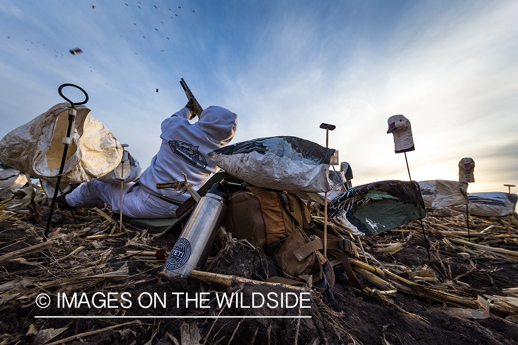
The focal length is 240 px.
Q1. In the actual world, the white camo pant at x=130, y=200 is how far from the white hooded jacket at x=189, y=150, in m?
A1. 0.508

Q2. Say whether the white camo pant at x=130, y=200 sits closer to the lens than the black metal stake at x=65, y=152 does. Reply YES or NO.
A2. NO

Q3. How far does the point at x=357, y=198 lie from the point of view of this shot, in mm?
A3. 1083

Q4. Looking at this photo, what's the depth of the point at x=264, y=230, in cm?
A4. 101.7

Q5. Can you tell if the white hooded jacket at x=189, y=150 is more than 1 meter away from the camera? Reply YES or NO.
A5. YES

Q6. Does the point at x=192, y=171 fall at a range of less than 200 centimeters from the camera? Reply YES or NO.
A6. YES

